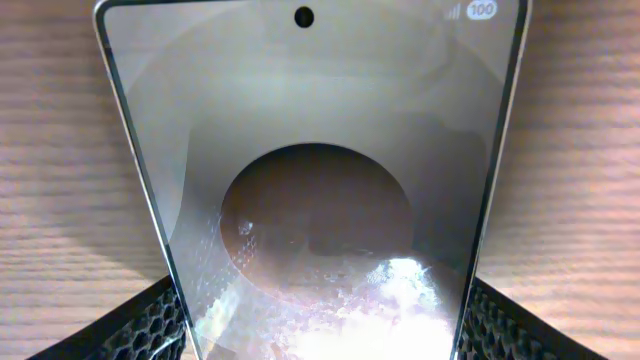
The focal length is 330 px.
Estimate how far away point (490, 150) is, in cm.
6.5
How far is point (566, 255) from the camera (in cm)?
9.4
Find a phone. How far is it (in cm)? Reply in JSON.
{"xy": [314, 109], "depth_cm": 6.1}
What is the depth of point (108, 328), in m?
0.063
